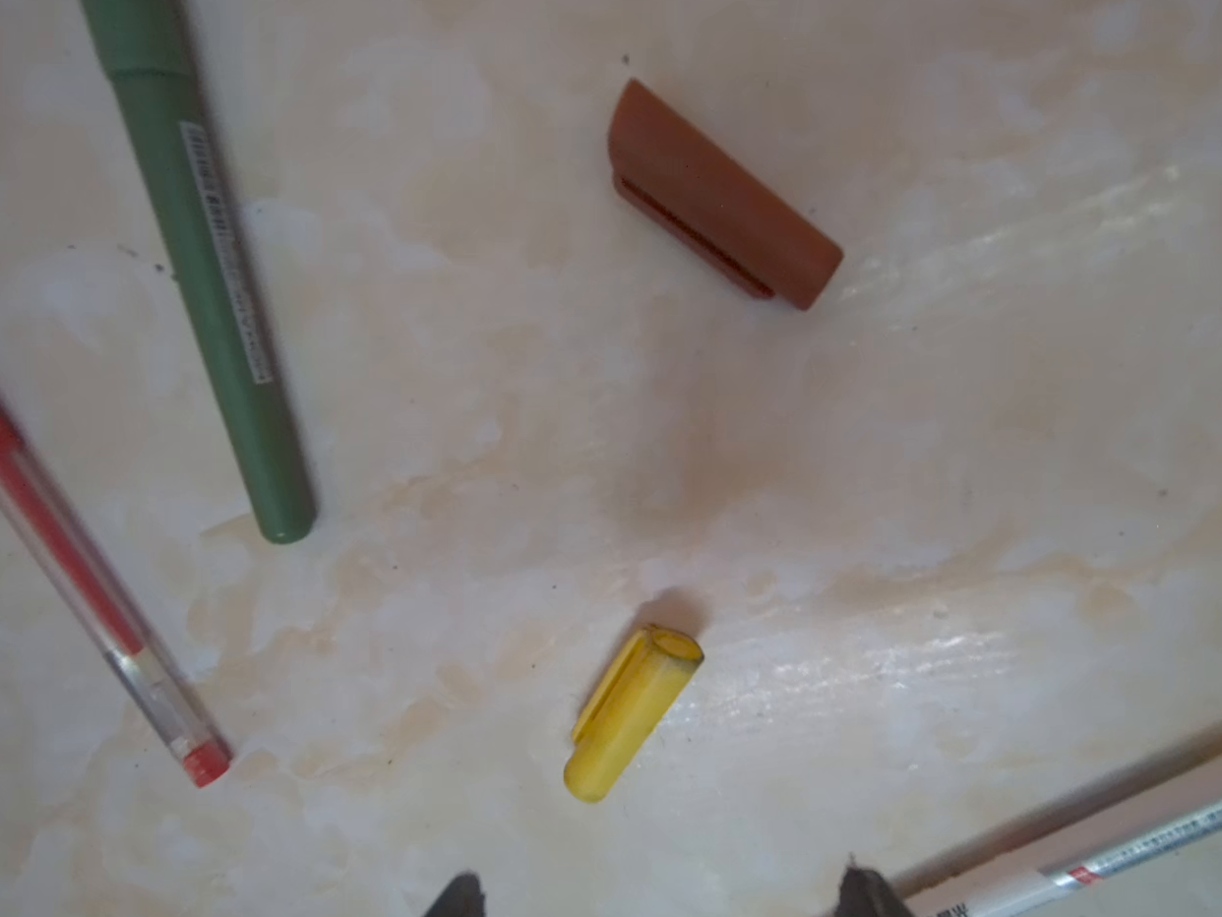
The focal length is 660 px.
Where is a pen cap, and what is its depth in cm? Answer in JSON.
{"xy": [131, 8], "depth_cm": 11.4}
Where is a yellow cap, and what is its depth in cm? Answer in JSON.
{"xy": [655, 664], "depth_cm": 13.4}
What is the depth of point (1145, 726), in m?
0.132
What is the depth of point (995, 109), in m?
0.106
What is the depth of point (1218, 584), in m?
0.122
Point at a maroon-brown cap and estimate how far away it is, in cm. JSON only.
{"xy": [682, 180], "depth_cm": 10.8}
